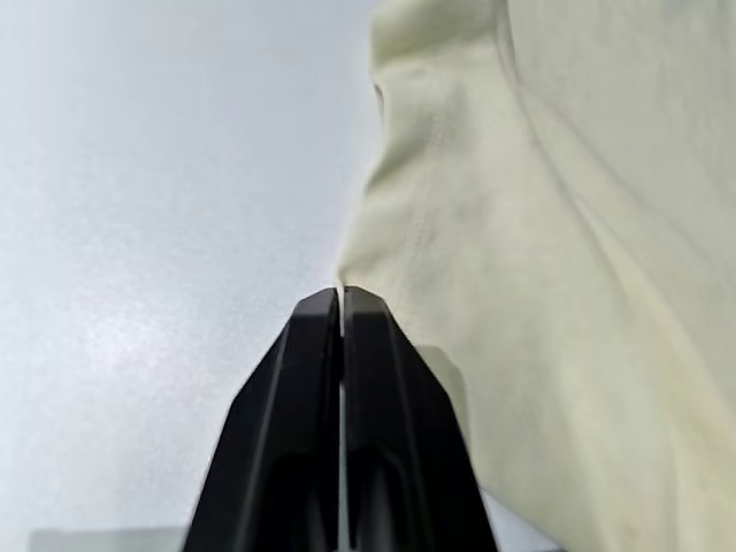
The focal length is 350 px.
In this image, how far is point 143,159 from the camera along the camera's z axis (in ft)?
0.40

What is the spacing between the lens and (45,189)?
112 millimetres

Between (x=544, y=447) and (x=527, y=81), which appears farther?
(x=527, y=81)

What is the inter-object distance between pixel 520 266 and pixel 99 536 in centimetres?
13.8

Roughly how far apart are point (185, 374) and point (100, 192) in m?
0.07

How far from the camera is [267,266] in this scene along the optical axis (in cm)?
11.3

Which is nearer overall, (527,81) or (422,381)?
(422,381)

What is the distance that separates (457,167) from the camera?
0.12m

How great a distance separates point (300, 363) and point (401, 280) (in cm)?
5.1

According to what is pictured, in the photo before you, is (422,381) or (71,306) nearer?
(422,381)

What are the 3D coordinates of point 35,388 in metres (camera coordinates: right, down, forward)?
(-0.089, 0.026, 0.093)

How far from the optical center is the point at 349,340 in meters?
0.07

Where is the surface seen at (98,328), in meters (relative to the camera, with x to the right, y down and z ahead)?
(-0.078, 0.010, 0.101)

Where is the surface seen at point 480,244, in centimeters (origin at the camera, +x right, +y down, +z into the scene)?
(3.7, -1.6, 11.5)

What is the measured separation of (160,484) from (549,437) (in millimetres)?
105

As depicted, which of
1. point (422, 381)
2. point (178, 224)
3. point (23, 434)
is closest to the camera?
point (422, 381)

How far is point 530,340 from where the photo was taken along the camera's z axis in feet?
0.35

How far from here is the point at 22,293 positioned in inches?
3.95

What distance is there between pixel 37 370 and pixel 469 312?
0.404 ft

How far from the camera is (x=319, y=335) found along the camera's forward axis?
0.231ft

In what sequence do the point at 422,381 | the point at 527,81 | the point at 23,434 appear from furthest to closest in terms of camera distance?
the point at 527,81 > the point at 23,434 > the point at 422,381

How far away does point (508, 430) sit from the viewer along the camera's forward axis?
0.10 m

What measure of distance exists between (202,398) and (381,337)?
5.9 cm
